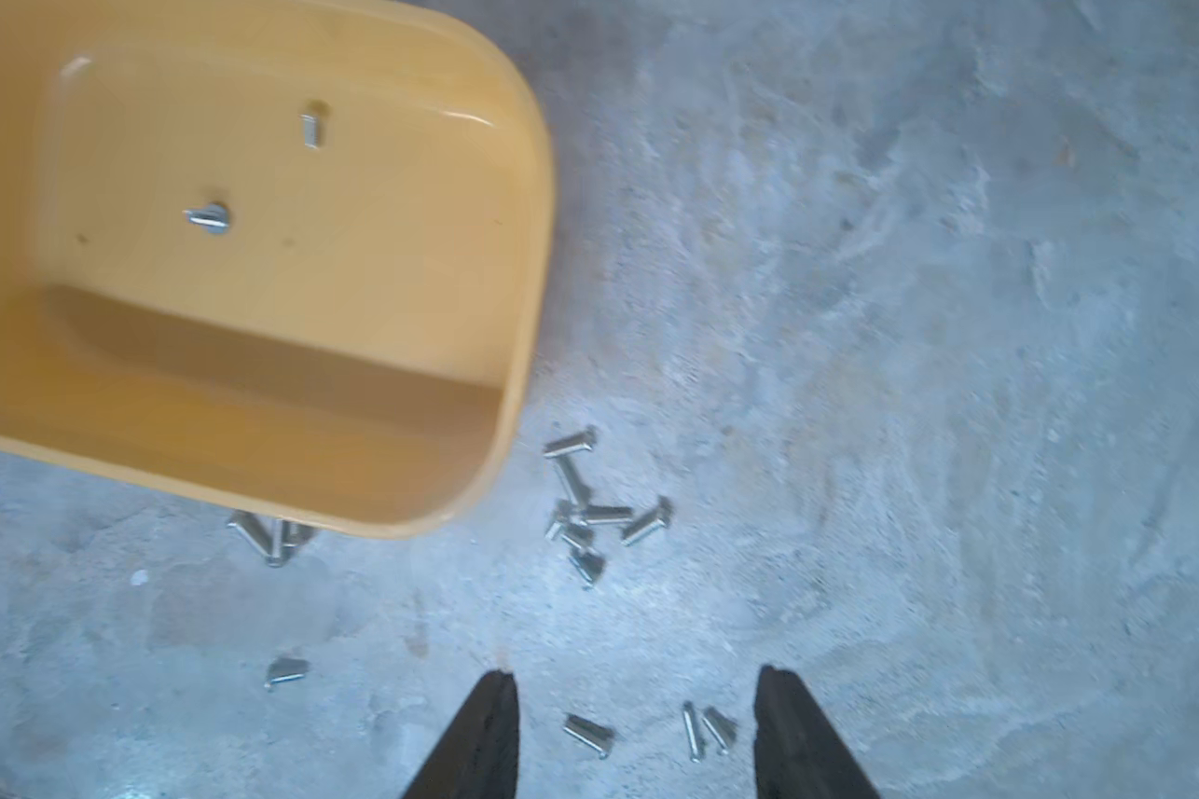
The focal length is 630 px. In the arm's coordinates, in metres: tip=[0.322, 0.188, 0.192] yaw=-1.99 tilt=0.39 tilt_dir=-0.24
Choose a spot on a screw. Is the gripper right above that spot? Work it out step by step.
Screw: pixel (579, 729)
Going straight down, the gripper lands at: (671, 428)
Gap right in the picture ≈ -0.041 m
Gap up in the picture ≈ -0.134 m
Picture right, in the arm's axes = (cos(yaw), sin(yaw)) = (cos(-1.99), sin(-1.99)) = (-0.407, -0.913)
Picture up, in the arm's axes = (-sin(yaw), cos(yaw)) = (0.913, -0.407)
Move = gap right × picture right + gap up × picture up = -0.041 × (-0.407, -0.913) + (-0.134) × (0.913, -0.407) = (-0.106, 0.092) m
Goal = tip + move = (0.322, 0.188) + (-0.106, 0.092) = (0.216, 0.280) m
Length of the move = √((-0.106)² + 0.092²) = 0.140 m
Lined up (within 0.02 m)? 0.140 ≥ 0.02, so no
